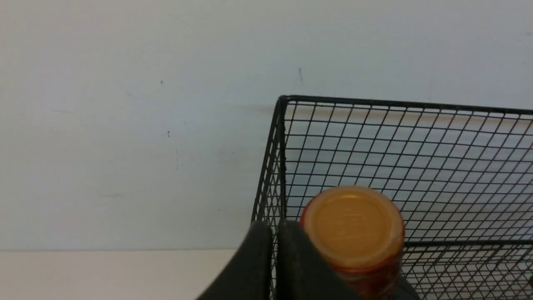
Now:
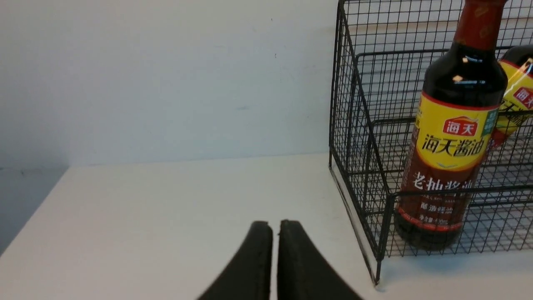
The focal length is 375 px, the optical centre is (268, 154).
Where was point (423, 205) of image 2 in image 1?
out of view
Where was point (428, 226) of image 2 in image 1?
out of view
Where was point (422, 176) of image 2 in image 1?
out of view
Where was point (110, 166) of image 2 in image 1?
out of view
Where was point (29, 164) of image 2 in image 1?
out of view
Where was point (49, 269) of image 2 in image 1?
out of view
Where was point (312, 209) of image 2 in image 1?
out of view
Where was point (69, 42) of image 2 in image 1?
out of view
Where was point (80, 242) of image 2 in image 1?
out of view
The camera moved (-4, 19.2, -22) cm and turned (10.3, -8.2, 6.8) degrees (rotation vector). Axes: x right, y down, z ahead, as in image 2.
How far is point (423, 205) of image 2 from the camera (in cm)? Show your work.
Same point in image 1: out of view, so can't triangulate
Depth by eye: about 35.7 cm
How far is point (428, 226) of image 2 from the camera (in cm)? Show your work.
Same point in image 1: out of view, so can't triangulate
Depth by eye: about 36.6 cm
